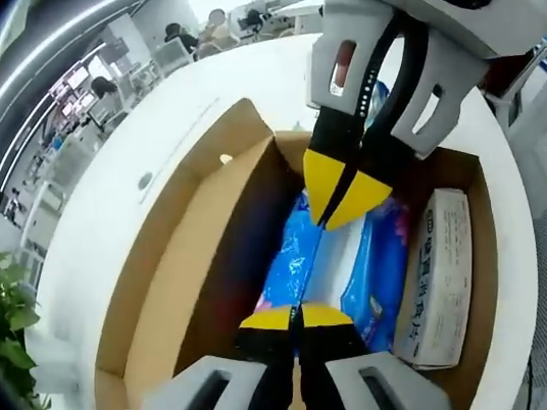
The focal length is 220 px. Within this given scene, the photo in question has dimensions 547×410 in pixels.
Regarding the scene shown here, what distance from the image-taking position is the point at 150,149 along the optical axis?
1.388ft

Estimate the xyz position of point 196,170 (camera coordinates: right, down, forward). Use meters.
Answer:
(-0.097, -0.043, 0.257)

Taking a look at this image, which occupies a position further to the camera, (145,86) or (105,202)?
(145,86)

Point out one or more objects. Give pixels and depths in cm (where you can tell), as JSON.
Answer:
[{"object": "white desk", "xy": [158, 137], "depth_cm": 44.3}, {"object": "flat white carton", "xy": [439, 279], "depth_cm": 9.1}, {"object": "blue plastic-wrapped pack", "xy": [347, 268], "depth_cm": 12.8}, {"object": "shoe box", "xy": [173, 279]}]

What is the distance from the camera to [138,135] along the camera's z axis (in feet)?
1.70

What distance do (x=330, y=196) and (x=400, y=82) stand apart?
0.07 meters

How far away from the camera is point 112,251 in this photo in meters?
0.29

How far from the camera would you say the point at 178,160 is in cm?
34.9

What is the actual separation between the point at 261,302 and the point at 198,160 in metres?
0.17

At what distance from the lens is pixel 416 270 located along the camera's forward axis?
0.13m

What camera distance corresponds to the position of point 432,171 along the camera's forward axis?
119 mm

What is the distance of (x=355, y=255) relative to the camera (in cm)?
13.1

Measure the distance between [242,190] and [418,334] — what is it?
140 mm

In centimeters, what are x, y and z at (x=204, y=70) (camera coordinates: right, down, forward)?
(-25.8, -48.4, 64.9)

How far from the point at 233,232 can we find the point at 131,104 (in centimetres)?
272.8

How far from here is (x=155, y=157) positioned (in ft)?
1.28

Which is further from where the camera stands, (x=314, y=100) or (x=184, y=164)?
(x=184, y=164)

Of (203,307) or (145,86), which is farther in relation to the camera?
(145,86)
